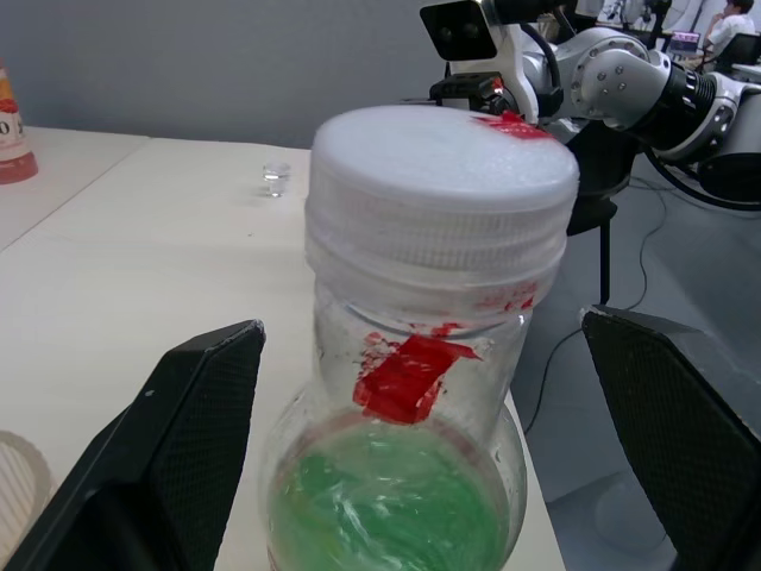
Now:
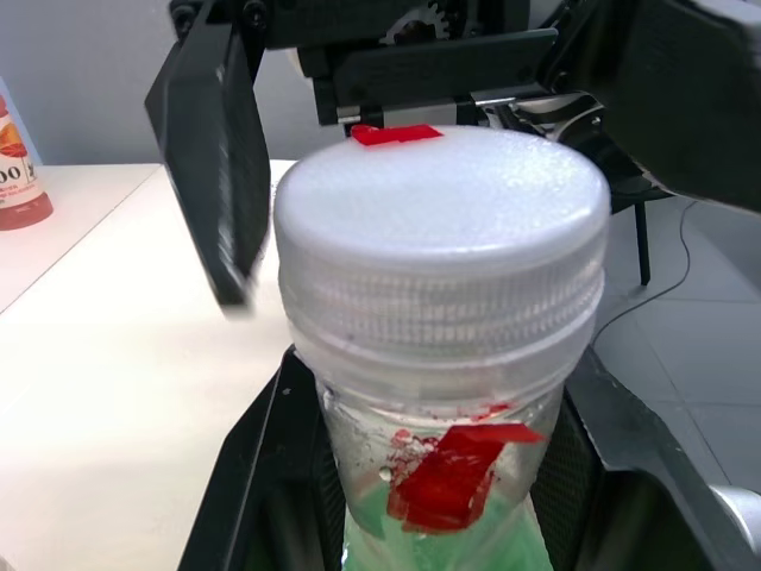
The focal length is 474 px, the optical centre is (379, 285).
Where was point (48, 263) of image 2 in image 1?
[32, 222]
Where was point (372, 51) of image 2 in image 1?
moved
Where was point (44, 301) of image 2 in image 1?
[30, 258]
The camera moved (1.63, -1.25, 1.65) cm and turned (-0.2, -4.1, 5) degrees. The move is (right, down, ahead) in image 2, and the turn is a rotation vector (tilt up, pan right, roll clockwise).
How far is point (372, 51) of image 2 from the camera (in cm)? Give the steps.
Match in image 1: it moved, so can't triangulate
Estimated depth ≈ 10.4 cm
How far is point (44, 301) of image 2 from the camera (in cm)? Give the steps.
Match in image 1: (30, 258)
Lens distortion: small
Without the rotation = (30, 258) rotated by (0.2, 4.1, -5) degrees = (79, 285)
Disparity in x = 79 - 44 = 35 px
Pixels from centre = 79 - 379 = -300 px
Depth = (focal length * move right - pixels from centre * move ahead) / disparity = (474 * 1.63 - (-300) * 1.65) / 35 = (772.62 - (-495)) / 35 = 1267.62 / 35 = 36.2 cm
